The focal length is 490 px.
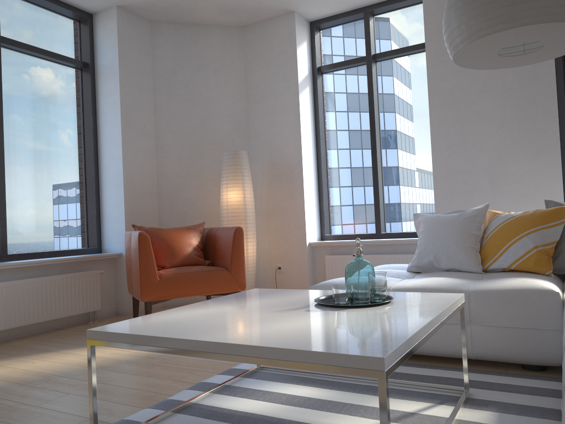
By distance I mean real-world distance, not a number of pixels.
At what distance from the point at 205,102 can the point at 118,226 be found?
1603mm

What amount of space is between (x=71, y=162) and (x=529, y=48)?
4057 mm

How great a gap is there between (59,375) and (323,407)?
160cm

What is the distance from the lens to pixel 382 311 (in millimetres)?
1798

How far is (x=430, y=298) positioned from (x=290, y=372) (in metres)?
0.90

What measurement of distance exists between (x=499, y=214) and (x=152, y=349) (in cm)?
245

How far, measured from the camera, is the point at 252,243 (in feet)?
15.8

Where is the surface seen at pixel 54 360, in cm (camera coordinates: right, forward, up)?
(-145, 311, -94)

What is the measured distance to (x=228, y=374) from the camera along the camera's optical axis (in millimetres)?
2583

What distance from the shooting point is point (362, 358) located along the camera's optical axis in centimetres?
122

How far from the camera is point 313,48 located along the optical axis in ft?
17.5

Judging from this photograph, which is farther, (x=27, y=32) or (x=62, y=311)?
(x=27, y=32)

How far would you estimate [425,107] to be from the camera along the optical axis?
191 inches

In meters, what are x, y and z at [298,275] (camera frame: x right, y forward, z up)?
(0.16, 5.05, -0.66)

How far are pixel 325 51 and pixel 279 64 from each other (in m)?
0.61

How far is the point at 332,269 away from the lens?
4906 millimetres

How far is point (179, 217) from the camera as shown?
5.13 metres

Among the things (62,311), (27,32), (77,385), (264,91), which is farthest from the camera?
(264,91)

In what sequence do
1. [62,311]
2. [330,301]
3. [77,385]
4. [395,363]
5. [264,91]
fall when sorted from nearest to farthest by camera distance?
[395,363], [330,301], [77,385], [62,311], [264,91]

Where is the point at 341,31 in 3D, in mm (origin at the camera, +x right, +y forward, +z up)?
(644, 5314, 1956)

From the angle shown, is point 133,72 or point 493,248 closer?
point 493,248

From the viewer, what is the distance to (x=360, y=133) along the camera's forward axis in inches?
205
